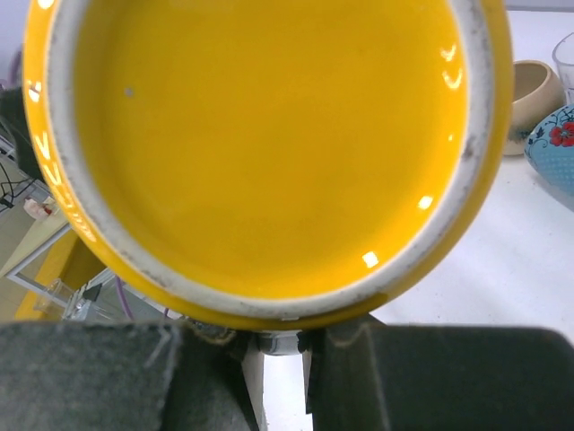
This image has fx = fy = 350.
camera-to-point at (387, 42) distance (meters): 0.068
the point at (392, 314)/the point at (286, 239) closer to camera: point at (286, 239)
estimated depth of the point at (296, 186) (meters): 0.072
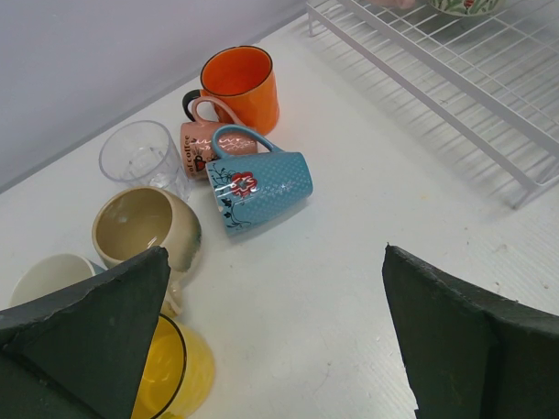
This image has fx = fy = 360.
camera-to-point at (38, 116) distance (meters): 0.493
the point at (477, 354)/the point at (405, 137) closer to camera: point at (477, 354)
estimated depth of the point at (474, 313) (meters): 0.081
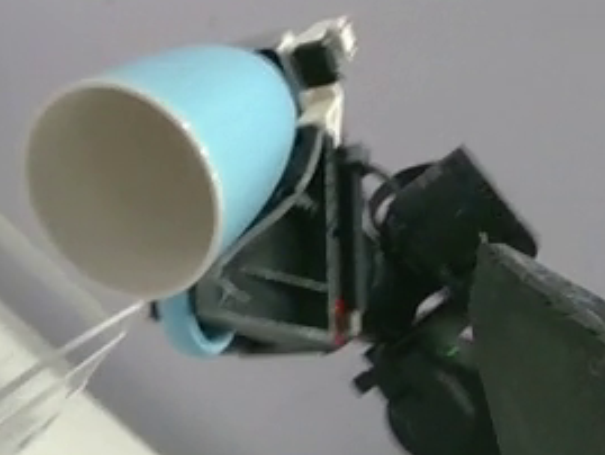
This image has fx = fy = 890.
camera-to-point at (311, 384) distance (meters): 0.810
the point at (385, 255)/the point at (190, 19) closer to camera: point at (385, 255)
estimated depth of the point at (280, 230) (meters): 0.381
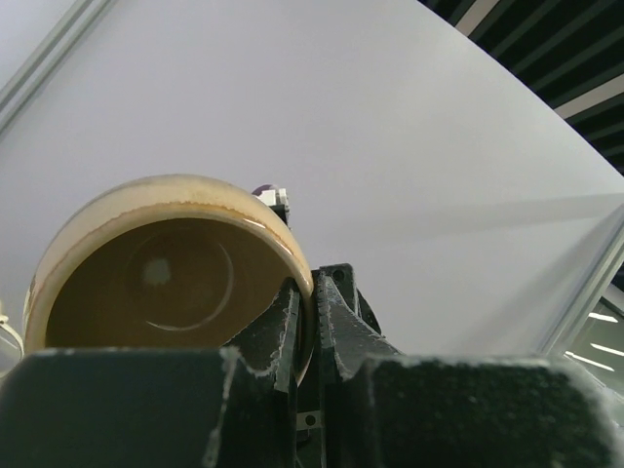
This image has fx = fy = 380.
camera-to-point at (586, 125) distance (meters): 1.909
the point at (552, 23)/the point at (508, 344) closer to camera: point at (508, 344)
estimated depth of the point at (326, 288) (meters): 0.127
